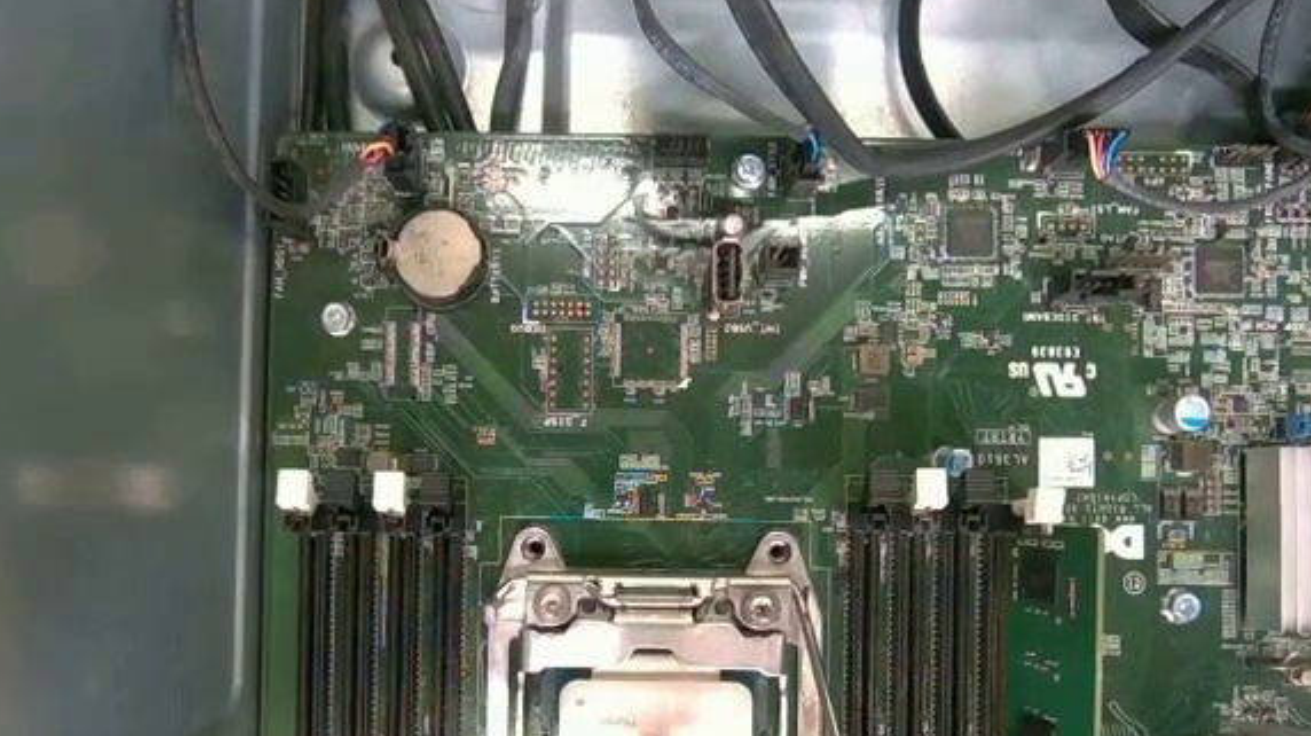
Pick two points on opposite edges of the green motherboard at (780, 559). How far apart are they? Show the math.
True span: about 22.5 cm
Edges: (267, 549), (1245, 569)
Span in pixels = sqrt((1245 - 267)^2 + (569 - 549)^2) = 978 px
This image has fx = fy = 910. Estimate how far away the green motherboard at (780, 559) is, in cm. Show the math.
Distance from the camera = focal length * true span / span in pixels = 910 * 22.5 / 978 = 20.9 cm
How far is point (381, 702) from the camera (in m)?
0.206
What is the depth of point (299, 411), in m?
0.210
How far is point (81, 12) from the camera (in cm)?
14.2
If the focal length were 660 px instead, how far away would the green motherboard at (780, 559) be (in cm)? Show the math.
Distance from the camera = focal length * true span / span in pixels = 660 * 22.5 / 978 = 15.2 cm
